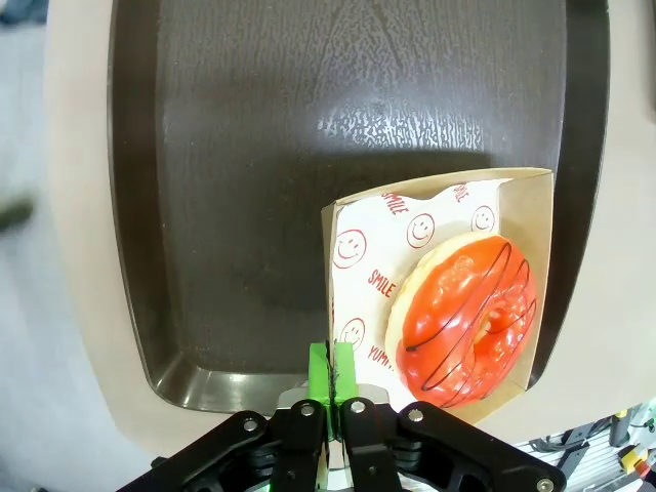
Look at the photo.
<question>What's the depth to point (323,303)? (in cm) Tell me briefly.</question>
<answer>Close to 23 cm.</answer>
<question>Which is farther out, point (606,450) or the paper-lined cardboard box @ (361,245)? Tell me briefly.</question>
<answer>It's point (606,450).</answer>
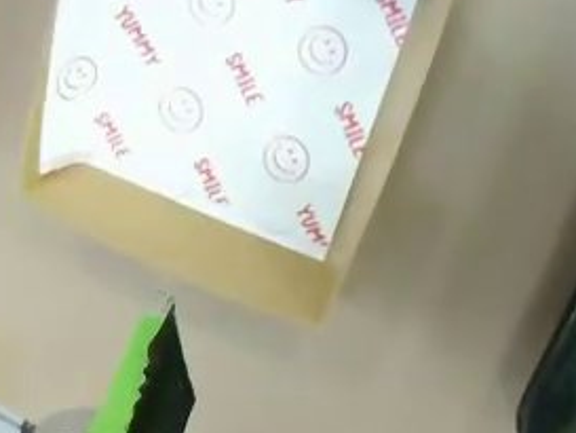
<question>What's the depth to the paper-lined box @ (243,70)? (in cm) Tell me briefly.</question>
<answer>Close to 28 cm.</answer>
